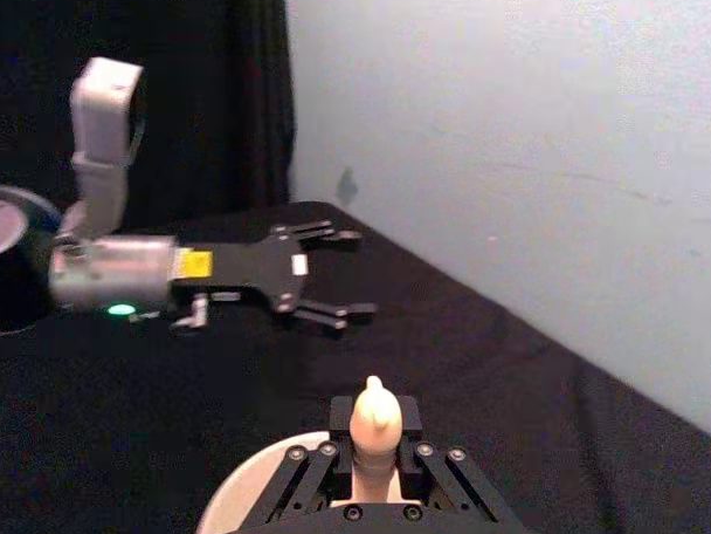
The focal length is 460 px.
1. Relative to the surface at (695, 121), how far back does the surface at (63, 68) sit, in centimeters? Answer in JSON.
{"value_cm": 39.6}
2. If you measured from the camera, how much farther would the surface at (239, 185) be than the surface at (483, 376), in centimeters? Answer in JSON.
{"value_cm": 54.0}
3. Between the surface at (239, 185) and the surface at (695, 121), what's the distance, in centimeters? Answer in JSON.
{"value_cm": 81.3}
